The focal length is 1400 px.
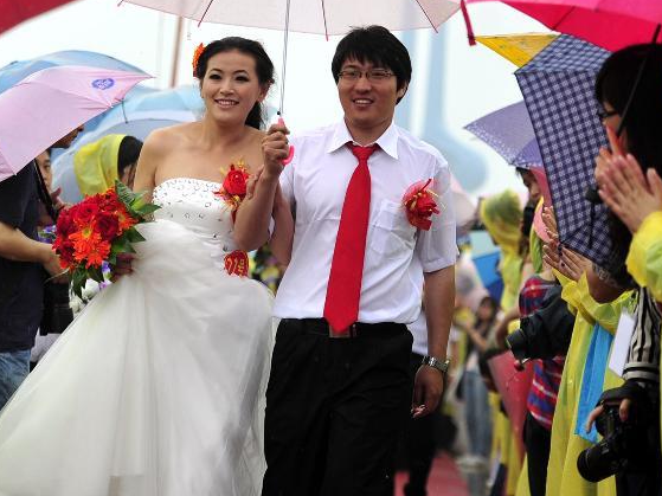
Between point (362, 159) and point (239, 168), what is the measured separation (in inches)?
18.6

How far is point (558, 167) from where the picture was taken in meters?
4.12

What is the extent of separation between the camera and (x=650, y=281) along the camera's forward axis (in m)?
3.48

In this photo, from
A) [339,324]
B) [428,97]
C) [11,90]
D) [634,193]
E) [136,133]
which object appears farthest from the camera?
[428,97]

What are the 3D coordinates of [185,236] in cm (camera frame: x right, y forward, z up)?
(-54, 523, 4)

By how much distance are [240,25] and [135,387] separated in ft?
5.00

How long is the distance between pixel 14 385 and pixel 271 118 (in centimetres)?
153

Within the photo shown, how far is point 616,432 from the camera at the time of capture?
3803 mm

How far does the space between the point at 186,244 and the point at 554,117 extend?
1633 mm

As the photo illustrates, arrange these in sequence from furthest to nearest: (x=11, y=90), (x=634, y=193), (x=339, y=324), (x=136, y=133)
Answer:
(x=136, y=133)
(x=11, y=90)
(x=339, y=324)
(x=634, y=193)

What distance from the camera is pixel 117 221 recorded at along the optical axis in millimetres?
5107

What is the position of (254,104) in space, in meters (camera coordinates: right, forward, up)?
(-0.31, 5.57, 0.57)

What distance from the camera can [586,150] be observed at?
415 centimetres

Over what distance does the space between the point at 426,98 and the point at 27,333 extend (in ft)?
28.3

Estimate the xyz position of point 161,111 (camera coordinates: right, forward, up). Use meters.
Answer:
(-1.07, 8.84, 0.86)

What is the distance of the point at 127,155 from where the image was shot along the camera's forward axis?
287 inches

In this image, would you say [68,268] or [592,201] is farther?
[68,268]

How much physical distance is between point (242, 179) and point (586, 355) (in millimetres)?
1392

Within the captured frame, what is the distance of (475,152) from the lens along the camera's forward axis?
13.9m

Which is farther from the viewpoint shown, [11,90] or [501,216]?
[501,216]

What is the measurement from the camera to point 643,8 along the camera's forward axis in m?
3.44

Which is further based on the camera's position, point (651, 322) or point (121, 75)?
point (121, 75)

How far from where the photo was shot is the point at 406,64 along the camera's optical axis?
5.02m
